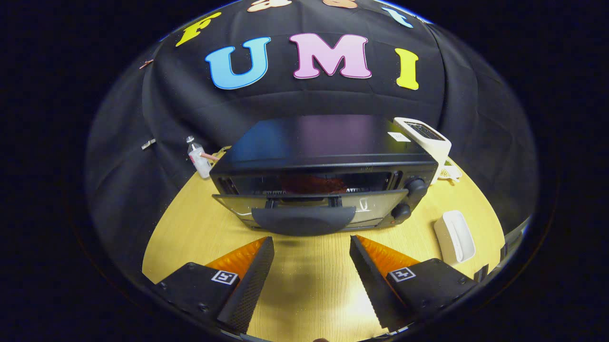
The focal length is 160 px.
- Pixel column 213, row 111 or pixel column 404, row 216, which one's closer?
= pixel column 404, row 216
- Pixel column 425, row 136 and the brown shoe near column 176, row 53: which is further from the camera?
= not in the image
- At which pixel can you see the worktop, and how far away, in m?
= column 309, row 285, 0.204 m
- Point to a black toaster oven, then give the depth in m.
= column 324, row 171, 0.174 m
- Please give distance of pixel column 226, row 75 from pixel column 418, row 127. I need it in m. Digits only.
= 0.862
